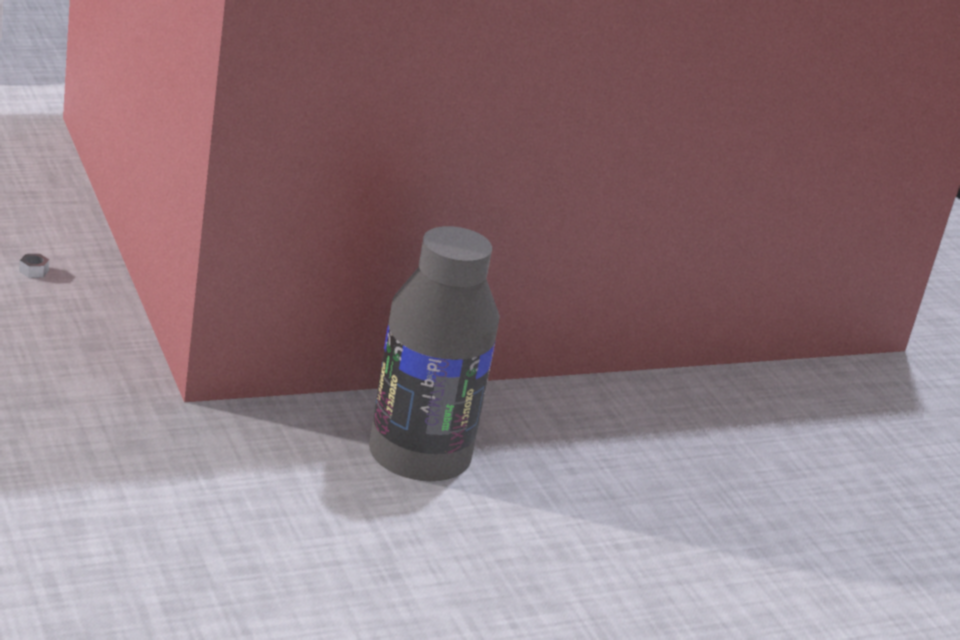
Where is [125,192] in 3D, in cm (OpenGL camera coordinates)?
(-18.0, 6.5, -95.4)

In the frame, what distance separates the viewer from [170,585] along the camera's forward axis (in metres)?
0.751

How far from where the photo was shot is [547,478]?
85.9cm

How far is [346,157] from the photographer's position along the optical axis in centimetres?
82.6

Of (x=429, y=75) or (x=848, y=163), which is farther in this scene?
(x=848, y=163)

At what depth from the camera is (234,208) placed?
2.687ft

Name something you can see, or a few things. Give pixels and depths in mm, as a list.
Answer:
- bottle [436, 360]: 809 mm

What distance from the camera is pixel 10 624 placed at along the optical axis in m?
0.716

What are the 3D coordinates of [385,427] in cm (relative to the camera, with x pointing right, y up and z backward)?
(-4.2, -4.8, -83.7)

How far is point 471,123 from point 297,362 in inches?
5.49

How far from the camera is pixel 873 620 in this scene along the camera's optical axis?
2.648 ft

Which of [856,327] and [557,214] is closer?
[557,214]

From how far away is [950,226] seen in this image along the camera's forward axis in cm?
116.9

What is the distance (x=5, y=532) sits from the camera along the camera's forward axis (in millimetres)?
762

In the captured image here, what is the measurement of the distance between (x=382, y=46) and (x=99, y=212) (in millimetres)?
266

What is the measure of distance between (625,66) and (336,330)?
7.11 inches

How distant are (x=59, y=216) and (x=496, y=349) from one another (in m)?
0.254
